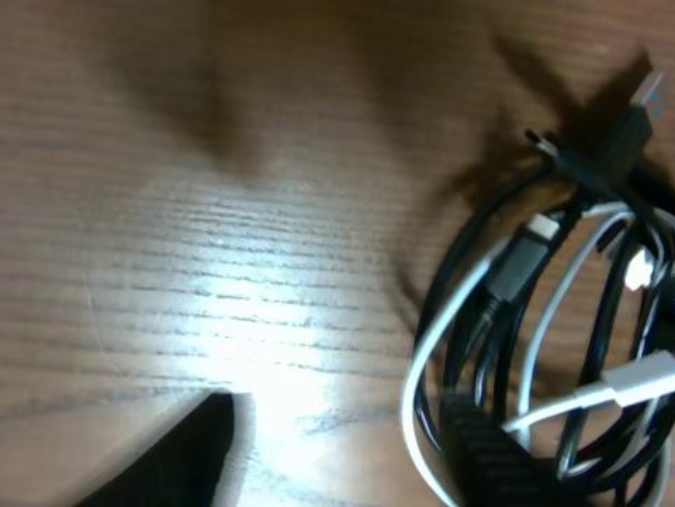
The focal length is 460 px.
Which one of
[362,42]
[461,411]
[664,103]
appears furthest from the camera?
[664,103]

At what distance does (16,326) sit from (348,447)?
0.128 meters

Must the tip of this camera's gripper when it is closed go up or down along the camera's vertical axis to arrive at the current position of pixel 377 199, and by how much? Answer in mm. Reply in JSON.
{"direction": "up", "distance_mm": 51}

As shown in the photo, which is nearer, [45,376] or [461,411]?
[461,411]

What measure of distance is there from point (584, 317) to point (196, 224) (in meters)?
0.151

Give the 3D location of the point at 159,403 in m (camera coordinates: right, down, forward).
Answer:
(-0.064, 0.054, 0.165)

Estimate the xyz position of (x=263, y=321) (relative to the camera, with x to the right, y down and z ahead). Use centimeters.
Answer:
(-2.5, 2.4, 15.8)

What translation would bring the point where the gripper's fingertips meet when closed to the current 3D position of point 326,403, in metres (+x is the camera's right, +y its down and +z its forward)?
(-0.004, 0.024, 0.082)

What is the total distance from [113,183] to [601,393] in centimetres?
14.1

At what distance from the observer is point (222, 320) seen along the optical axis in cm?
15.5

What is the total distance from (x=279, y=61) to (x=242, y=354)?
0.097m

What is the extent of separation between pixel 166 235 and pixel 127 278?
1.9cm

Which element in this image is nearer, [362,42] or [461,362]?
[362,42]

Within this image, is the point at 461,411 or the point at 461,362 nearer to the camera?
the point at 461,411

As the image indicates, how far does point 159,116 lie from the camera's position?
0.127m

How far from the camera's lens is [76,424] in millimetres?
163

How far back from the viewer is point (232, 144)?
133 millimetres

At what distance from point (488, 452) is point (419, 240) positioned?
0.093m

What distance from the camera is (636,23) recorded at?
0.448 ft

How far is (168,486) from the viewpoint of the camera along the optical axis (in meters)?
0.060

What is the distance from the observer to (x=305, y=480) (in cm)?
19.2

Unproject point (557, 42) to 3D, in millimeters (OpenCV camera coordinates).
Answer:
(66, -63, 135)

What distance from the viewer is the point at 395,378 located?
0.582ft

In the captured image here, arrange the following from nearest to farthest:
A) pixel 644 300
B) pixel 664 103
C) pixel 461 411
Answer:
pixel 461 411 → pixel 664 103 → pixel 644 300

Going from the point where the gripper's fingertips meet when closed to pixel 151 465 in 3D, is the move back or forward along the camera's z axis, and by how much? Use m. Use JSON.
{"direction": "back", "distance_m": 0.032}

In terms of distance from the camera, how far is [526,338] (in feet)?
0.589

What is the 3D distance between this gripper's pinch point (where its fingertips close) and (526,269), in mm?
68
